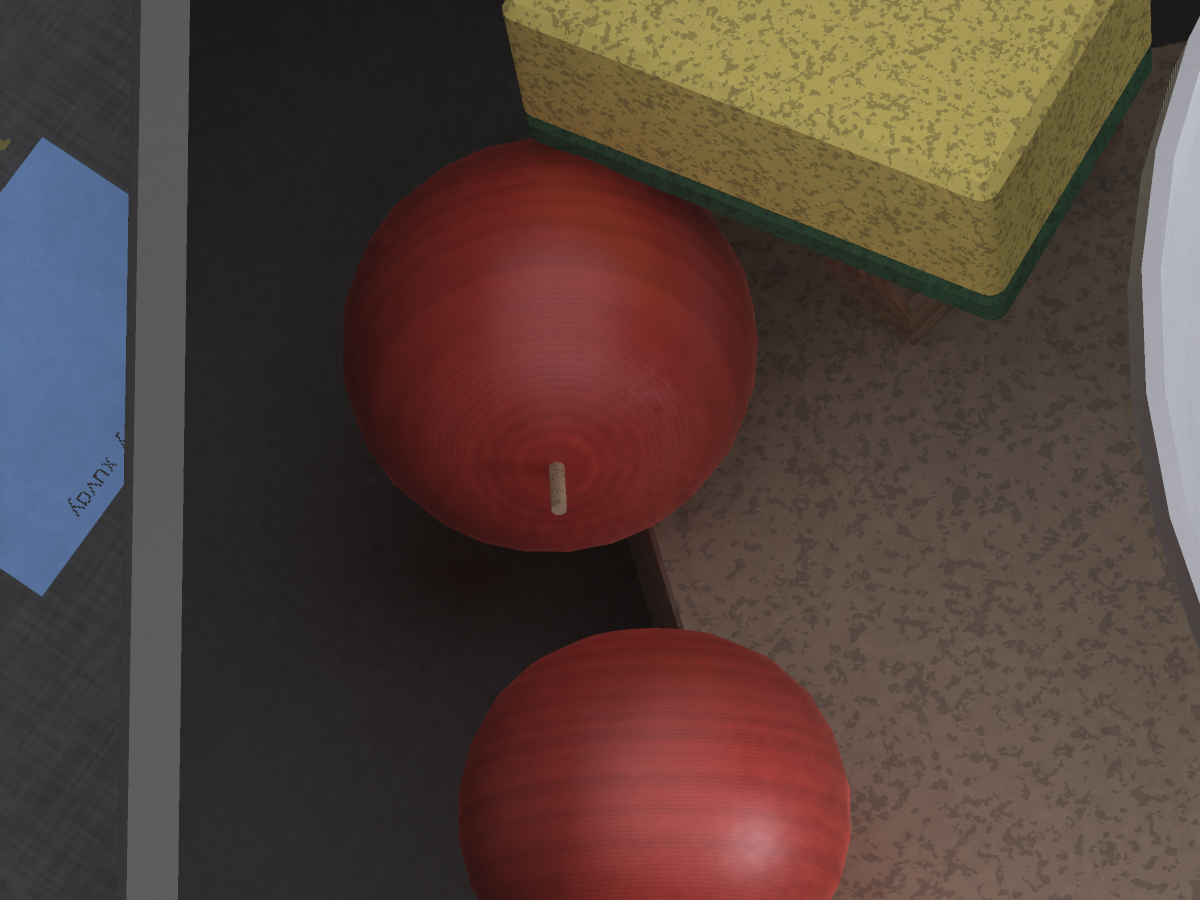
[INFO] the surface at (536, 652) depth from viewpoint (mm): 858
[INFO] d(the surface at (1181, 28), the surface at (536, 652)) (mm): 174
[INFO] distance from camera to the surface at (1181, 28) (mm): 904
[INFO] the surface at (677, 845) observed depth (mm): 715
[INFO] deeper of the surface at (211, 887) and the surface at (172, 638): surface at (211, 887)
[INFO] the surface at (383, 786) distance from lens (mm): 848
[INFO] distance from camera to the surface at (621, 619) (mm): 861
